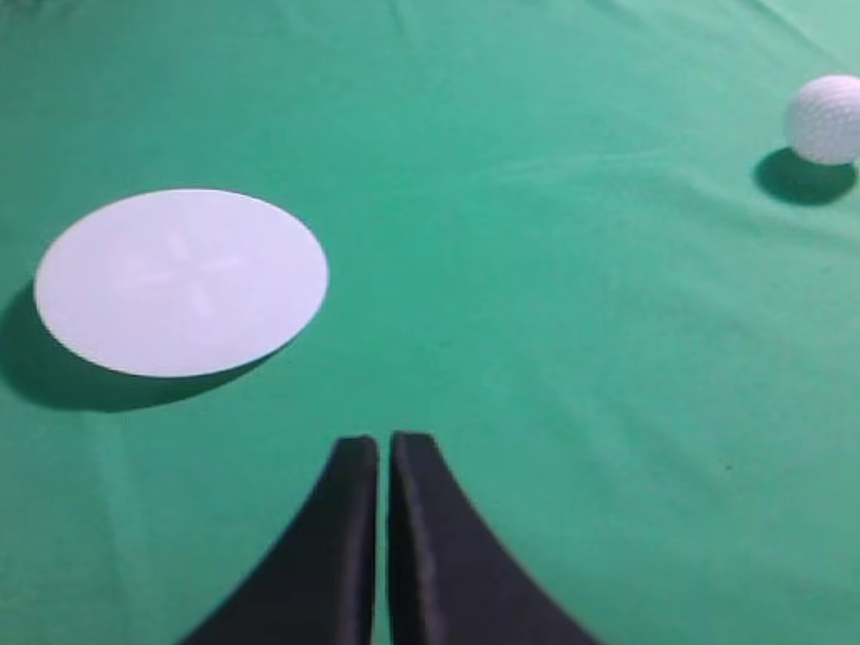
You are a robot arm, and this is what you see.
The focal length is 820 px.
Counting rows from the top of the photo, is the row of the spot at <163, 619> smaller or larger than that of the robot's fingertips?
larger
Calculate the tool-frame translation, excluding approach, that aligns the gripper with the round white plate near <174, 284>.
left by 0.085 m and down by 0.049 m
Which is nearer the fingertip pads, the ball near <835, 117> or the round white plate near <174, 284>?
round white plate
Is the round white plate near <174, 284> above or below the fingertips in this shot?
above
